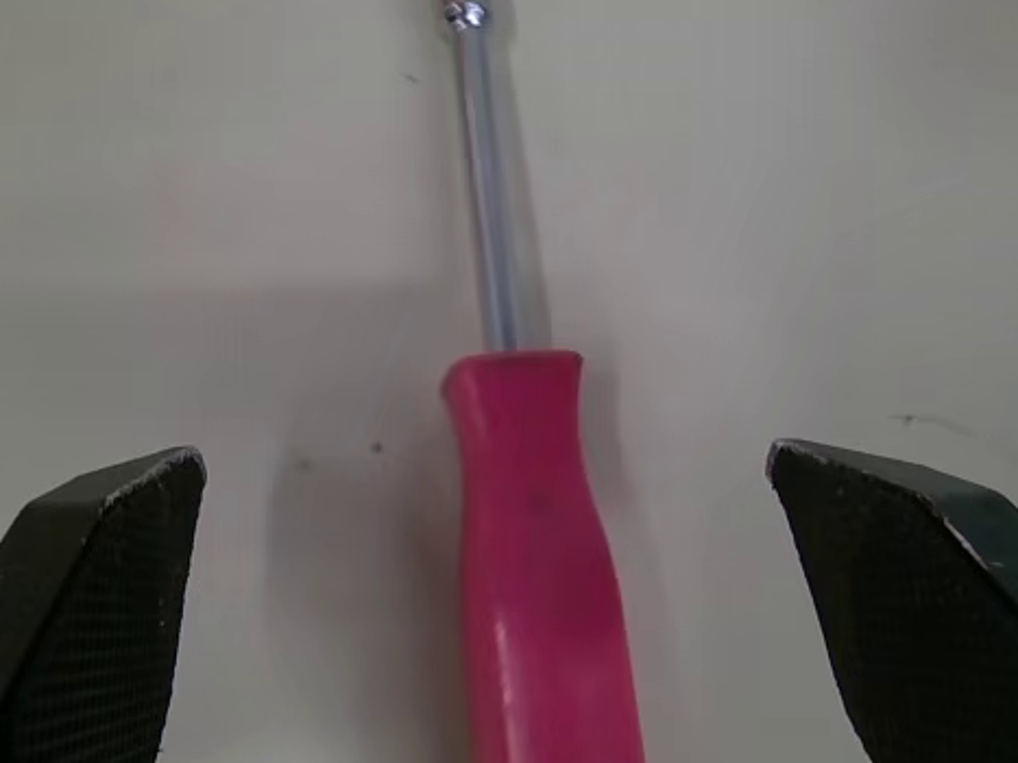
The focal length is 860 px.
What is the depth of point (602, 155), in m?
0.139
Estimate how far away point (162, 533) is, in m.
0.086
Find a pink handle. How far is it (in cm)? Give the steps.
Location: (559, 753)
Opposite edges: (467, 654), (624, 633)
Apparent size = √((624 − 467)² + (654 − 633)²) = 158 px
Real size ≈ 2.0 cm
Depth = focal length × real size / apparent size = 860 × 2.0 / 158 = 10.9 cm
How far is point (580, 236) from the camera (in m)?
0.135
